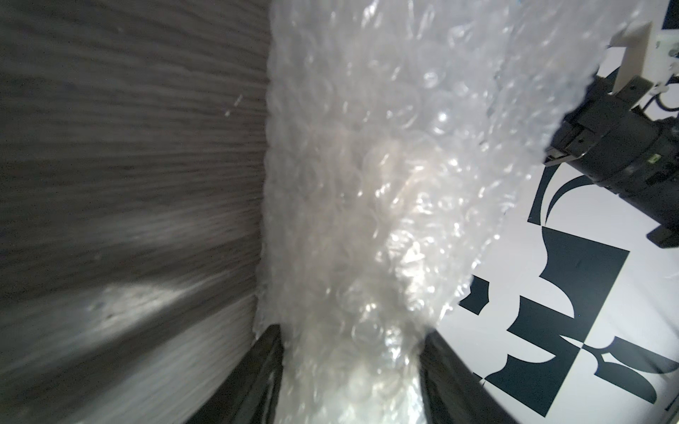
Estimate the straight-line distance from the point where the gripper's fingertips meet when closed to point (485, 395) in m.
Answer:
0.050

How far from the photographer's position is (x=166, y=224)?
72 mm

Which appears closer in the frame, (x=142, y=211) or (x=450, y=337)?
(x=142, y=211)

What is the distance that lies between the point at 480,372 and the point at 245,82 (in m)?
0.832

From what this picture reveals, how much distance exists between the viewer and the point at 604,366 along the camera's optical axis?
0.495 metres

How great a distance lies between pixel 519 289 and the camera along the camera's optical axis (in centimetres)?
55.9

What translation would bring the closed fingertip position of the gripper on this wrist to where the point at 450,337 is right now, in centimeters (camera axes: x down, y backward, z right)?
(29.9, -57.9, 30.6)

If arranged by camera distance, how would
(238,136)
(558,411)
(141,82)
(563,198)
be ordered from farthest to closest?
1. (558,411)
2. (563,198)
3. (238,136)
4. (141,82)

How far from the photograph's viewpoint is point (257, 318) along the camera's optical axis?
111mm

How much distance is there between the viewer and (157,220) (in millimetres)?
69

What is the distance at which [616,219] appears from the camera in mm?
447

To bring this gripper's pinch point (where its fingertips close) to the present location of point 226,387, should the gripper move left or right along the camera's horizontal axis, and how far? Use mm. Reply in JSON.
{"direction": "left", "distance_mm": 30}

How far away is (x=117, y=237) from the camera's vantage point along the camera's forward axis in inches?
2.48

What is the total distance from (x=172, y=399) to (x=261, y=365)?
5.1cm

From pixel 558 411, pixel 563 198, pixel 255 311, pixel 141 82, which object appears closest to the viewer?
pixel 141 82

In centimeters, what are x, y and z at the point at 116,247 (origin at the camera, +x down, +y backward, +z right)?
(1.0, -6.3, -6.1)

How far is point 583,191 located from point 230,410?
2.146 feet

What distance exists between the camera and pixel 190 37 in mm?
62

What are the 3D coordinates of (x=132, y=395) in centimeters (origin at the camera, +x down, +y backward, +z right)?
(5.8, -7.7, -6.9)

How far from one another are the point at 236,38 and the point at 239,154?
0.107ft

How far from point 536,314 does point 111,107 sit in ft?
2.452

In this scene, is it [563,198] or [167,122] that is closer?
[167,122]

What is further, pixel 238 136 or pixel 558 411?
pixel 558 411

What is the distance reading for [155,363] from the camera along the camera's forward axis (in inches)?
3.17

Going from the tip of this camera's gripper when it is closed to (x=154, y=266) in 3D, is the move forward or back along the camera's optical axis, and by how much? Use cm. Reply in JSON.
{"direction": "back", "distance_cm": 2.3}

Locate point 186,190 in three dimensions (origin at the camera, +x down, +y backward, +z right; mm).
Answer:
(-5, -73, -48)

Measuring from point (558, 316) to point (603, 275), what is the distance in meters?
0.120
